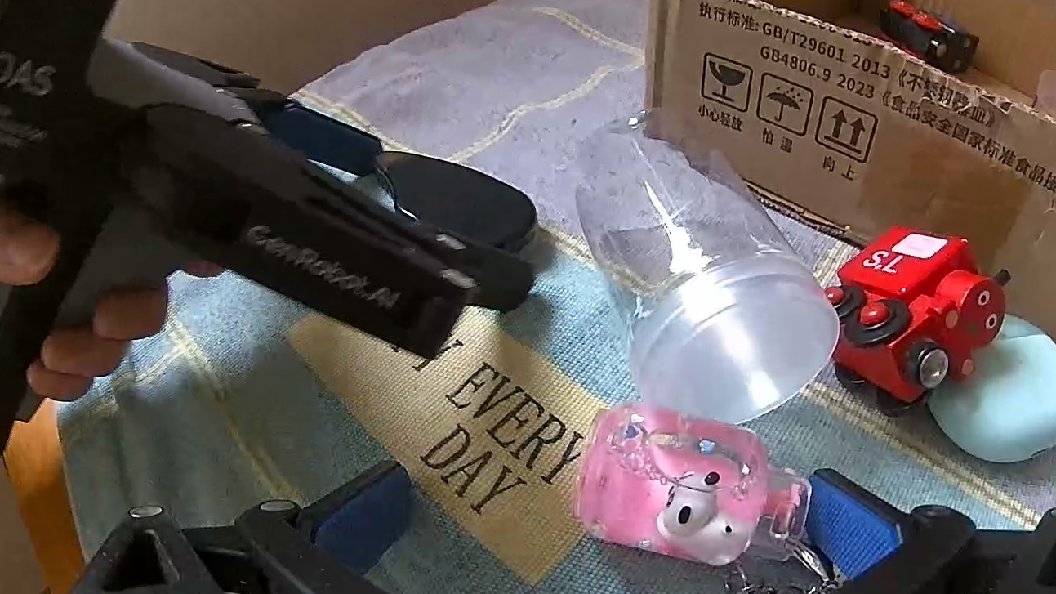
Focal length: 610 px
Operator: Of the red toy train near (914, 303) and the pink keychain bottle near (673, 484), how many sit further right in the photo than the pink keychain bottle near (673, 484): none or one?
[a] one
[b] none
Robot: a
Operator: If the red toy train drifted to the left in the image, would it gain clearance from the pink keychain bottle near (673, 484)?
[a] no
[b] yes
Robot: a
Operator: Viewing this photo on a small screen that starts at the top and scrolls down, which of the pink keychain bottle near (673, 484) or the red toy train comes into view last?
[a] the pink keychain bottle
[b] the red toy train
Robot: a
